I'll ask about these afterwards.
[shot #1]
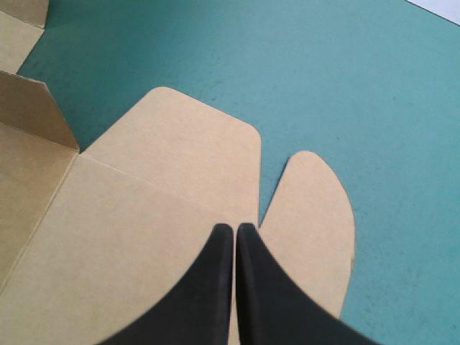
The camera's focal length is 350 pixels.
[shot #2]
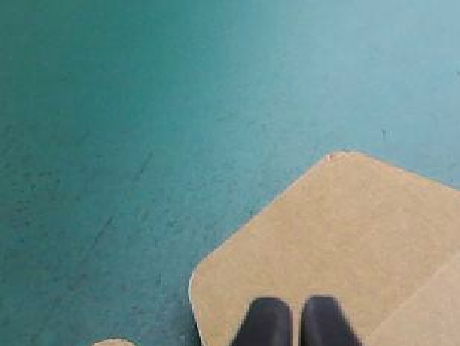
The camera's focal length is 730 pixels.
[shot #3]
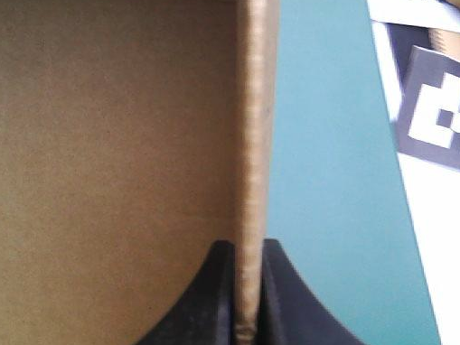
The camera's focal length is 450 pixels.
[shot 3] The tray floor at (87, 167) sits 18.4 centimeters from the camera.
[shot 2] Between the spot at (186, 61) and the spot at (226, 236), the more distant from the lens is the spot at (186, 61).
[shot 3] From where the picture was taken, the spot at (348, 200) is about 38.6 centimeters away.
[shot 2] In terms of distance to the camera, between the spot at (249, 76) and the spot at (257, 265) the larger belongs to the spot at (249, 76).
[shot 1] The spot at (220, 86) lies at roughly 38.3 centimeters from the camera.
